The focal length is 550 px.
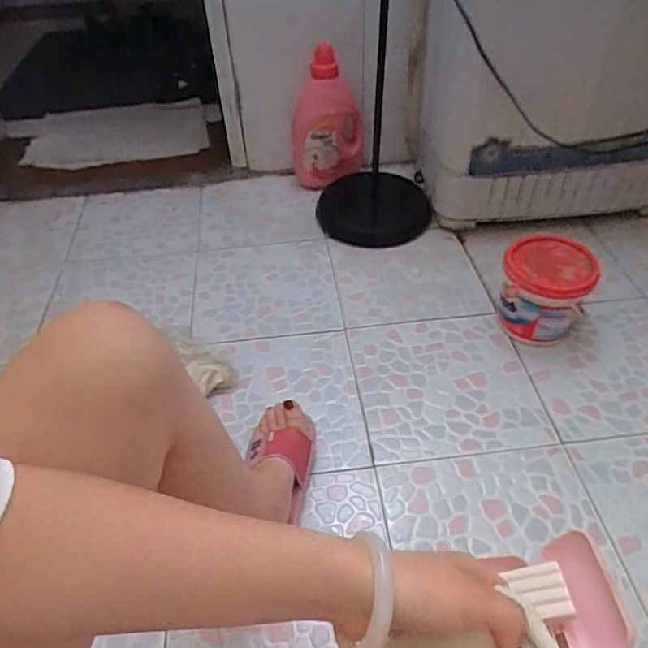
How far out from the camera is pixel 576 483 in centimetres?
79.8

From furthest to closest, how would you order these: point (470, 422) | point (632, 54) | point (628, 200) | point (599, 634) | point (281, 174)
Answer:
point (281, 174) → point (628, 200) → point (632, 54) → point (470, 422) → point (599, 634)

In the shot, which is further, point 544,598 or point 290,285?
point 290,285

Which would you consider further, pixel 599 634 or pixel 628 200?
pixel 628 200

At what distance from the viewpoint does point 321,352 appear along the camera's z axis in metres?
0.98

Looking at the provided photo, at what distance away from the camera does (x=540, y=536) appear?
745 millimetres

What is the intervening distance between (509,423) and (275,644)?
466mm

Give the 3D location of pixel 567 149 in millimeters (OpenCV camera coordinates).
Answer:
(465, -333, 1051)

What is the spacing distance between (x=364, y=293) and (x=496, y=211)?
1.134 feet

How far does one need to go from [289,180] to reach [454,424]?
69.5 cm

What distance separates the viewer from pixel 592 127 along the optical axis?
40.83 inches

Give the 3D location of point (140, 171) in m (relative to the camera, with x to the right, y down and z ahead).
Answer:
(-0.419, -0.347, 1.252)

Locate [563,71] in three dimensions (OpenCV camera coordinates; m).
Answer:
(0.449, -0.474, 1.029)

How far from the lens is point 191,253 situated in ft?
3.69

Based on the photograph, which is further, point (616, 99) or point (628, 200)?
point (628, 200)

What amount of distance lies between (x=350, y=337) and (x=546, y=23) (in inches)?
26.15

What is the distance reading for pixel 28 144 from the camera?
122.8 cm

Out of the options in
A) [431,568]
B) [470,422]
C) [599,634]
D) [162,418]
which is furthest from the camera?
[470,422]

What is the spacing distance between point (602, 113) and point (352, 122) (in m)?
0.49

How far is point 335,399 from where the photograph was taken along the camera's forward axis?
2.962 ft

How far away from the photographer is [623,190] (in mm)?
1133

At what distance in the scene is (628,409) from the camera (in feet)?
2.89

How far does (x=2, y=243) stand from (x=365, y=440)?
33.52 inches
